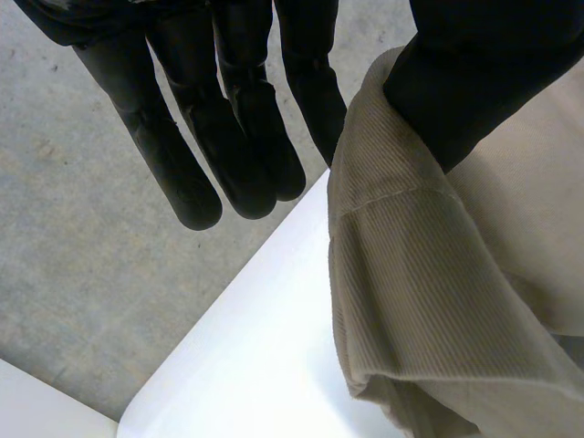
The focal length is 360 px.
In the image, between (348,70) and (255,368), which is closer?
(255,368)

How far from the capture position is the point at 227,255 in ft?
2.44

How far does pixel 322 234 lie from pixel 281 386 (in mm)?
269

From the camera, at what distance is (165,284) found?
70.4 centimetres

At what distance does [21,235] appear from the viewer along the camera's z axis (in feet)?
2.00

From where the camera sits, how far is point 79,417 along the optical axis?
0.62 m

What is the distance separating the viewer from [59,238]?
630 millimetres

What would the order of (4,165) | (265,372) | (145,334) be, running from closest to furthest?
(265,372)
(4,165)
(145,334)

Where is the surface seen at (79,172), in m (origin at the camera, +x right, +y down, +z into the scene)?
(-0.378, -0.089, 0.632)

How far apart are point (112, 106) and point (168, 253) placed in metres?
0.29

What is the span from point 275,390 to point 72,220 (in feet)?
1.53

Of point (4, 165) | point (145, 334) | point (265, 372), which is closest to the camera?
point (265, 372)

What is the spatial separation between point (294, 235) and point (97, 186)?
0.37 metres

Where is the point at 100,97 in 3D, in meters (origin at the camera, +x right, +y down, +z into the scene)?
(-0.342, -0.223, 0.633)

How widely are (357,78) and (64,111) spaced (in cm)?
59.3

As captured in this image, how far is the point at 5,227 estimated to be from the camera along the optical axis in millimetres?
600

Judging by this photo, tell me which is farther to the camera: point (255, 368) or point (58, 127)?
point (58, 127)

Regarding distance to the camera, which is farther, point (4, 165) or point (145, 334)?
point (145, 334)

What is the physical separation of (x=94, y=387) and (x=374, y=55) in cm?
91.2

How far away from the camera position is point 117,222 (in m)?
0.66

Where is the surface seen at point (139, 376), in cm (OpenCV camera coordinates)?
(-30.3, 30.5, 70.1)

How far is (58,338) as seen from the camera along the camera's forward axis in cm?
64.5

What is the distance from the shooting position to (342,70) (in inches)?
31.43
